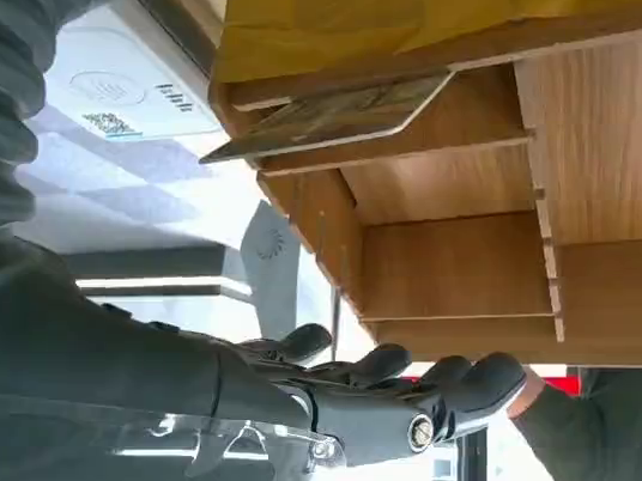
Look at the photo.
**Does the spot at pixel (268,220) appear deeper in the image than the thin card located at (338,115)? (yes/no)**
yes

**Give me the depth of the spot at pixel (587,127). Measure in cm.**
19.5 centimetres

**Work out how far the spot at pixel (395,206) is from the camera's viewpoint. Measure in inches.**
10.1 inches

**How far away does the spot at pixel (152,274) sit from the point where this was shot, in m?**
3.545 metres

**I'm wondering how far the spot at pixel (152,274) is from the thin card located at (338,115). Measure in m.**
3.592 metres

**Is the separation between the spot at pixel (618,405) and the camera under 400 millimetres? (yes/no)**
no

